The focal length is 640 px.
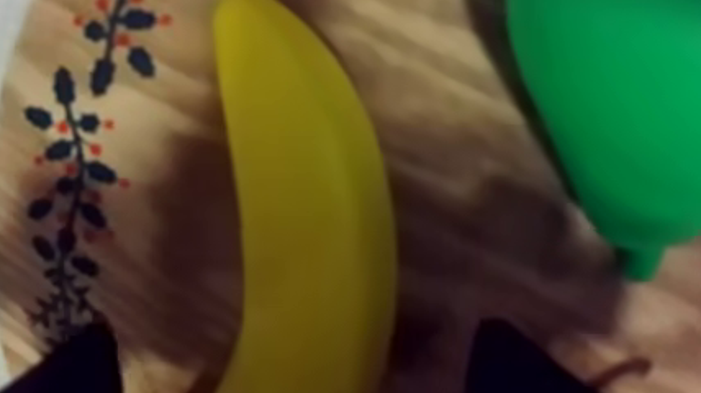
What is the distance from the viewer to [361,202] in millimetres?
116

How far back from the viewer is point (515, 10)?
9.3 centimetres

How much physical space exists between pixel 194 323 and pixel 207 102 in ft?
0.18

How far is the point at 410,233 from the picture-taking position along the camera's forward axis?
0.14 meters

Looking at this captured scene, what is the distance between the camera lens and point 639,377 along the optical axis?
0.15m

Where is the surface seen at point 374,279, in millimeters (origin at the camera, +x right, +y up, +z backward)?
(4, -16, -119)

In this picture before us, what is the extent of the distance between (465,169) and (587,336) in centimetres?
5.2

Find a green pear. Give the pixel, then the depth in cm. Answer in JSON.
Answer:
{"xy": [669, 64], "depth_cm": 7.7}

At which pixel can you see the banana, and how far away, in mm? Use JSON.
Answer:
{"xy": [300, 210], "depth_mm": 114}

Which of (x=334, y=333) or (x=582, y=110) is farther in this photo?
(x=334, y=333)

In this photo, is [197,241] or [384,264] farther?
[197,241]

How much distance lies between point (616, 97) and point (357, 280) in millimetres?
57

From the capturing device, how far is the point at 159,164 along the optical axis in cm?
13.9

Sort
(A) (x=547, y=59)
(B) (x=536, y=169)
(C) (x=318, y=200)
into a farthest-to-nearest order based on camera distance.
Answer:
(B) (x=536, y=169)
(C) (x=318, y=200)
(A) (x=547, y=59)

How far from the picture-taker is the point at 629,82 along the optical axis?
8.2 centimetres

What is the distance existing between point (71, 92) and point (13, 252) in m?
0.04

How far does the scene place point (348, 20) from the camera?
0.424ft

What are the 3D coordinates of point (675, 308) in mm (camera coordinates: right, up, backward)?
(81, -27, -142)

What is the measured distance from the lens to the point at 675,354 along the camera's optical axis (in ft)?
0.48
